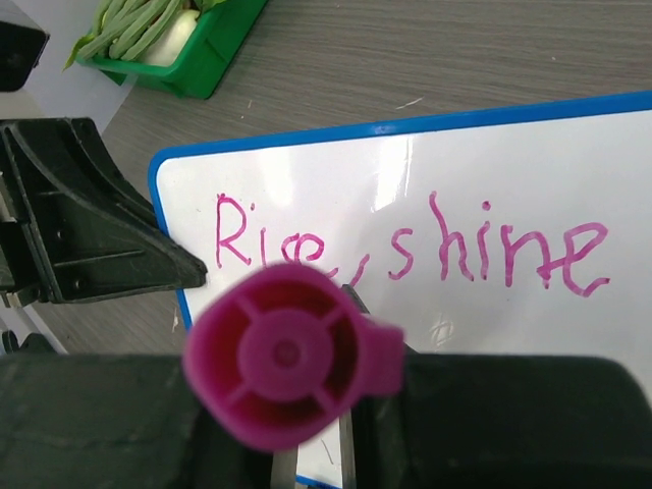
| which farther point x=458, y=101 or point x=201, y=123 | point x=201, y=123 |
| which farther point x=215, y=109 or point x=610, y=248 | point x=215, y=109 |
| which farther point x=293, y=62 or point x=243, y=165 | point x=293, y=62 |
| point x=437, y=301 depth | 6.6in |
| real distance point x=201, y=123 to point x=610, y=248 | 17.1in |
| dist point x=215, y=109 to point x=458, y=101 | 10.9in |
